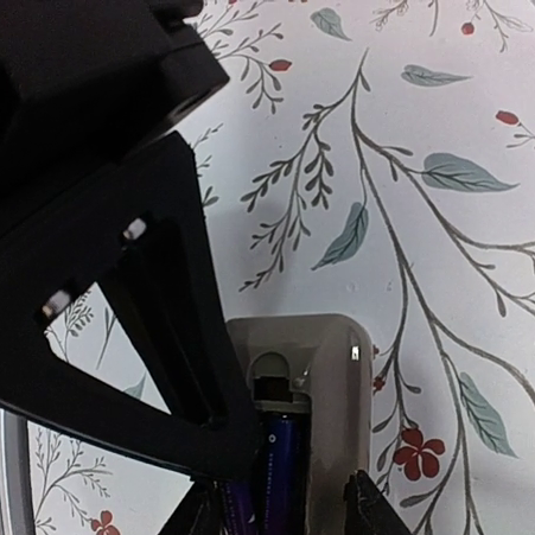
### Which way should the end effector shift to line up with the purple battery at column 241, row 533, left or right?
Easy: left.

